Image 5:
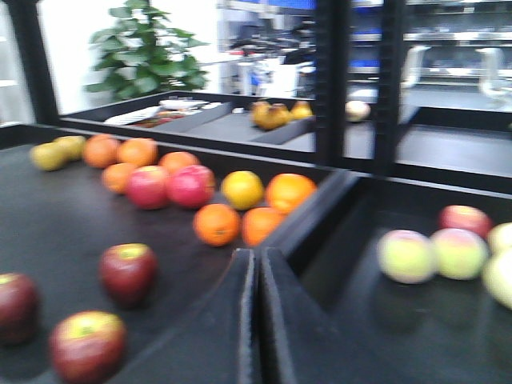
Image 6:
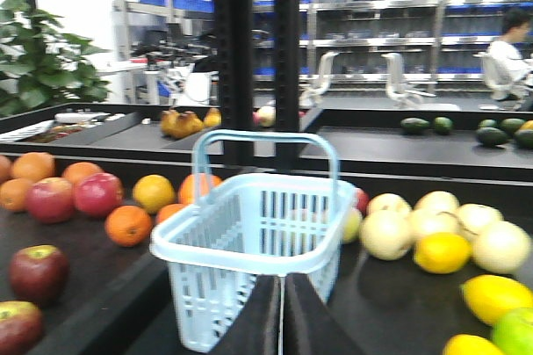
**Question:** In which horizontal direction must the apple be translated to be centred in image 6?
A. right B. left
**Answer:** B. left

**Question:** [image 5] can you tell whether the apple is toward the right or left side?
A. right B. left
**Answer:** B. left

